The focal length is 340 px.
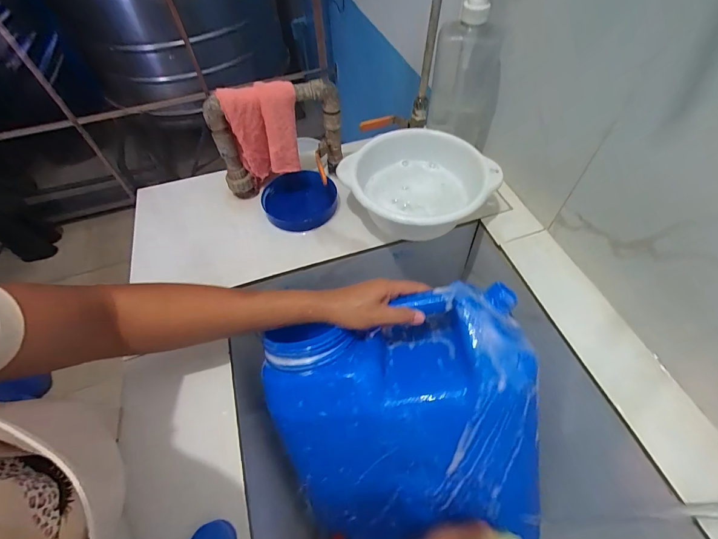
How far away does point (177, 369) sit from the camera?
1.403ft

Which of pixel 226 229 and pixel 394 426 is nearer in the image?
pixel 394 426

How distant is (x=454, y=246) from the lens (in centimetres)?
56.1

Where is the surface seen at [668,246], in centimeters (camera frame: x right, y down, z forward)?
(32.9, -2.4, 35.7)

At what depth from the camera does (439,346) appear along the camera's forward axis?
16.78 inches

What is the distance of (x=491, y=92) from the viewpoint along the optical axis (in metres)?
0.535

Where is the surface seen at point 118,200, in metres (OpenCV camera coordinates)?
(-1.140, -0.327, 1.637)

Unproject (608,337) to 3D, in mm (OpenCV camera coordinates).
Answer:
(316, 85, 428)

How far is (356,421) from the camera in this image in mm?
376

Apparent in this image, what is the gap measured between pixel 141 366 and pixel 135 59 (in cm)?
138.1

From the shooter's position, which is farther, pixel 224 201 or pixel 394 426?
pixel 224 201

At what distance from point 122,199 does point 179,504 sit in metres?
1.702

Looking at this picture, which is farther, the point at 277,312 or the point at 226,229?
the point at 226,229

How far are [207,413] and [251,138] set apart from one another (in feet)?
1.253

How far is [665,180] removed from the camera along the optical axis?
1.128ft

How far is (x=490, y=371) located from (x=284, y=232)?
1.197 ft

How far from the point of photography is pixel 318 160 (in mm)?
539

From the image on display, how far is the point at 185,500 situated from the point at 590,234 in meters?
0.565

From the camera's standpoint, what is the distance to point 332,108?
1.684 feet

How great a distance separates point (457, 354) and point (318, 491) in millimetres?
254

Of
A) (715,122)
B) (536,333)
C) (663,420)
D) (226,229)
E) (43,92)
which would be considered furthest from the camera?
(43,92)

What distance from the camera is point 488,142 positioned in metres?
0.591

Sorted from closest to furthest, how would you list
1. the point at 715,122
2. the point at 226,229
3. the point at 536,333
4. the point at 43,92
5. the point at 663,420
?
the point at 715,122 < the point at 663,420 < the point at 536,333 < the point at 226,229 < the point at 43,92
